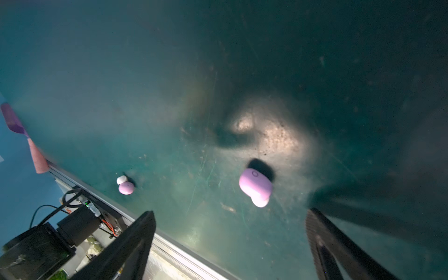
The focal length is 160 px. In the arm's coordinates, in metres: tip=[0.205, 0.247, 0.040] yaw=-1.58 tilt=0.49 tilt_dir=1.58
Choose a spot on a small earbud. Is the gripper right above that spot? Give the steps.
Small earbud: at (126, 187)
Where the gripper would land: (245, 183)
Error right in the image ≈ -0.162 m
Error up in the image ≈ -0.071 m
Image right, in the arm's axes = (cos(yaw), sin(yaw)) = (cos(-1.58), sin(-1.58)) = (-0.009, -1.000)
Image up, in the arm's axes = (-sin(yaw), cos(yaw)) = (1.000, -0.009)
Move = error right × image right + error up × image up = -0.162 × (-0.009, -1.000) + (-0.071) × (1.000, -0.009) = (-0.070, 0.163) m
Goal = tip + move = (0.205, 0.247) + (-0.070, 0.163) = (0.135, 0.410) m
Distance to move = √((-0.070)² + 0.163²) = 0.177 m
Lined up (within 0.02 m)? 0.177 ≥ 0.02, so no
